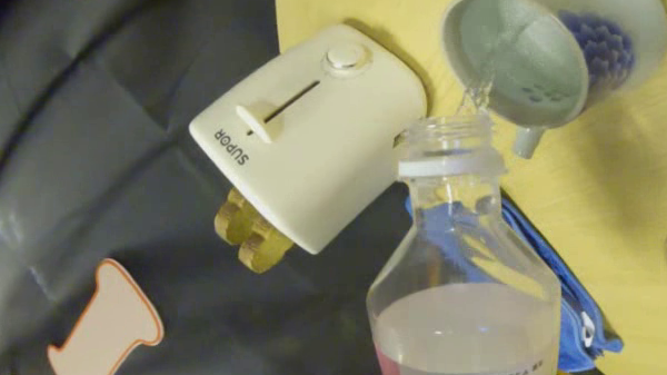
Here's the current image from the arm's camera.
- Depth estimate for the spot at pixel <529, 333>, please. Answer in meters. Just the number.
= 0.072
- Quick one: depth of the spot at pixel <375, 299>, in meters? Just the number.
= 0.100
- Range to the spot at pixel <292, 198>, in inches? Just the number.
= 10.7
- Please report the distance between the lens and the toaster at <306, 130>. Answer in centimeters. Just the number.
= 28.2
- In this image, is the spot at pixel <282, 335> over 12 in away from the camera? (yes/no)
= Yes
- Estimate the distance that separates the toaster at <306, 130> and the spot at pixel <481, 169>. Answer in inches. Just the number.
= 8.3
